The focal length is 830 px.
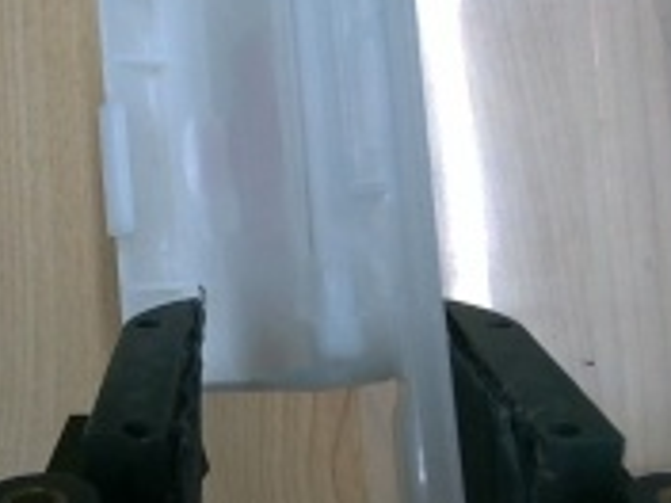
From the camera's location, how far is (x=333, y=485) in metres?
0.171

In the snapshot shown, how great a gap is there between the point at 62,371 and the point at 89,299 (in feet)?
0.054

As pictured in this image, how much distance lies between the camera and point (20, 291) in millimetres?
171

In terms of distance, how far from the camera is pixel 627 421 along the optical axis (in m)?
0.177

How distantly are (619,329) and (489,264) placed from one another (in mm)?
30

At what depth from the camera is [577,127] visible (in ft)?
0.602

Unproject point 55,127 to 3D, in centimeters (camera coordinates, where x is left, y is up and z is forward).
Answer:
(6.1, 2.7, 17.6)

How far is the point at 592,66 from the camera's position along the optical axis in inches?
7.29

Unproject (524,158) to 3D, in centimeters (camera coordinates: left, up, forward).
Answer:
(-3.9, 1.9, 18.2)

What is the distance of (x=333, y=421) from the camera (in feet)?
0.566

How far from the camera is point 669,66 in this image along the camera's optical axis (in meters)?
0.186

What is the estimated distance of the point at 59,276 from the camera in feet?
0.565

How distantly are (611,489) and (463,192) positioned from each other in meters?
0.111

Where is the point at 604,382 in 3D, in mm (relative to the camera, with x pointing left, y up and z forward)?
(-55, -28, 177)

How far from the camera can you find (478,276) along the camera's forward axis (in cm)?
17.8
